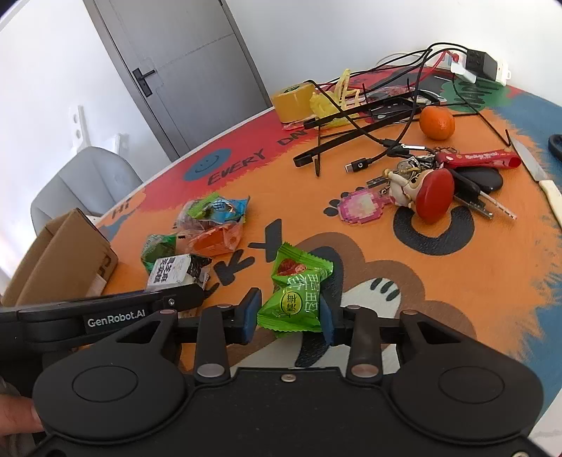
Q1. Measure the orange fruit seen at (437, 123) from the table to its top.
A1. 34 mm

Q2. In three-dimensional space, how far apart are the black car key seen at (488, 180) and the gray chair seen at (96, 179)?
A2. 1121 mm

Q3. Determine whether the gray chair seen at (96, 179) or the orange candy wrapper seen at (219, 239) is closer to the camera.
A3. the orange candy wrapper

